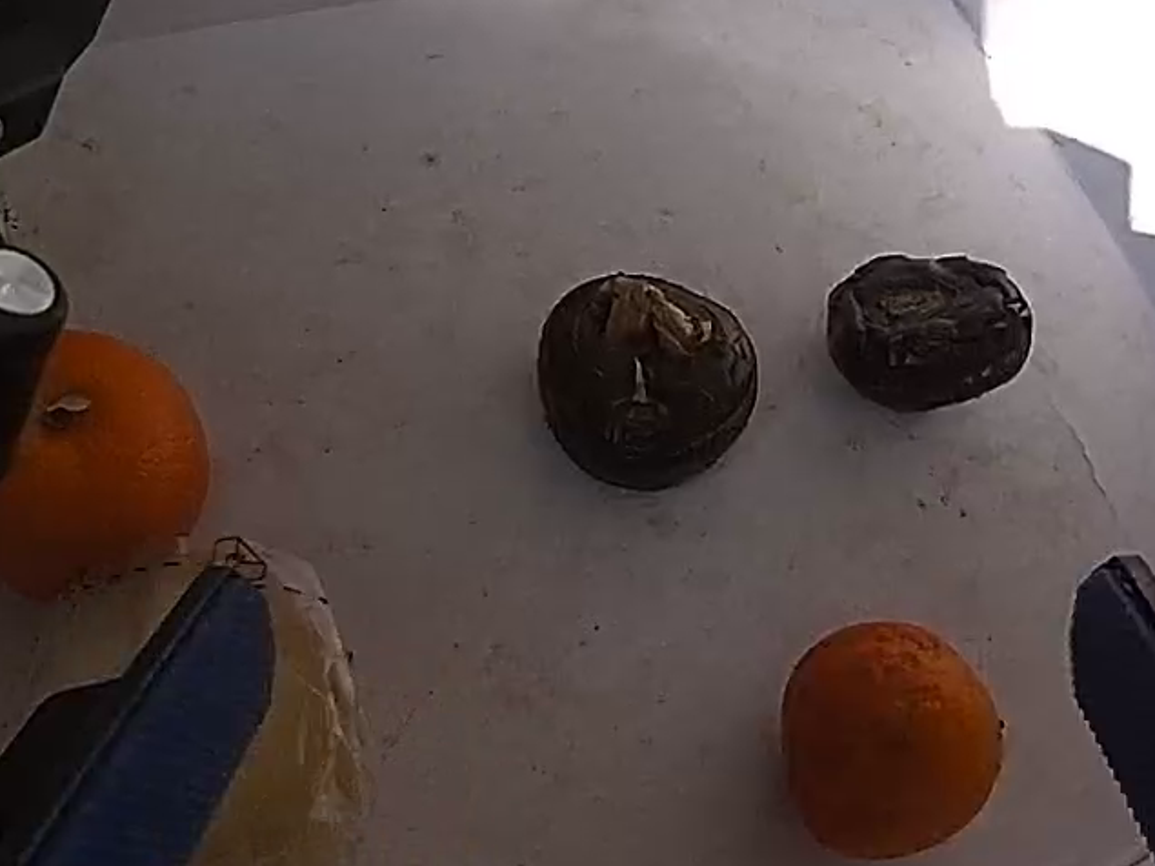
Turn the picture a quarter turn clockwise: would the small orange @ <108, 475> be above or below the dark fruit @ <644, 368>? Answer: Above
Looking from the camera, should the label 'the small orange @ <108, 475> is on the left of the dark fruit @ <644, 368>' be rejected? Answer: No
